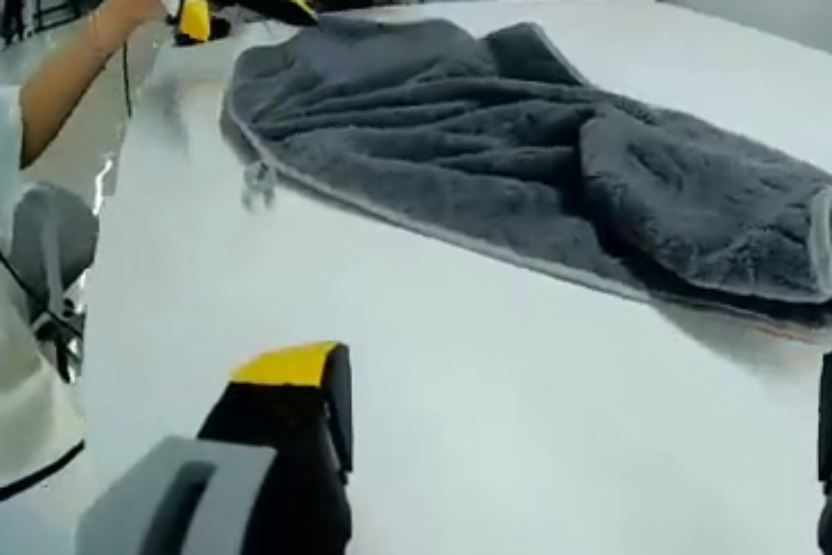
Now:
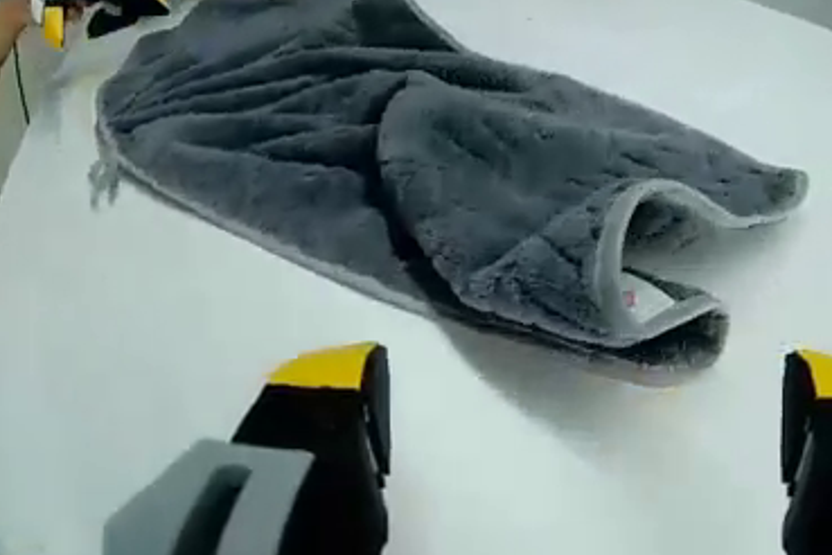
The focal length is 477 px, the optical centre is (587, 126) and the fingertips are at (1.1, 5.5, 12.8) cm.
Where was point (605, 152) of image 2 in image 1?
[746, 177]
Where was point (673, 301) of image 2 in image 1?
out of view
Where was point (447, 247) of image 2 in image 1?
[675, 240]
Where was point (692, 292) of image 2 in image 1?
out of view
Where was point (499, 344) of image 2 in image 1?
[706, 317]
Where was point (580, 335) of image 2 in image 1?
[795, 295]
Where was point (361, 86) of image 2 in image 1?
[526, 113]
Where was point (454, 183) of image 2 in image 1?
[654, 196]
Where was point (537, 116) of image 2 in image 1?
[697, 145]
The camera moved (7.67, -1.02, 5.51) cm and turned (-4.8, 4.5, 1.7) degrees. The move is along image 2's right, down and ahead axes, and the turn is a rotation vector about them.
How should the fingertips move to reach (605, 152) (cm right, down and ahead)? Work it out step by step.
In image 1: (746, 177)
Lens distortion: too large to triangulate
Estimated depth ≈ 27.0 cm
Right of the camera = (x − centre x) × depth / focal length = (605 − 587) × 27.0 / 477 = 1.0 cm
Down from the camera = (y − centre y) × depth / focal length = (152 − 126) × 27.0 / 477 = 1.5 cm
From the fingertips = (right, down, depth) − fingertips = (1.0, 1.5, 27.0) − (1.1, 5.5, 12.8) = (-0.1, -4.0, 14.2) cm
Between the fingers? no
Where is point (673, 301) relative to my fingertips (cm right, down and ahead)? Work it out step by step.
In image 1: out of view, so can't triangulate
Estimated depth ≈ 16.0 cm
Right of the camera ≈ 3.0 cm
Down from the camera ≈ 6.2 cm
From the fingertips = (right, down, depth) − fingertips = (3.0, 6.2, 16.0) − (1.1, 5.5, 12.8) = (1.9, 0.7, 3.2) cm
Between the fingers? no
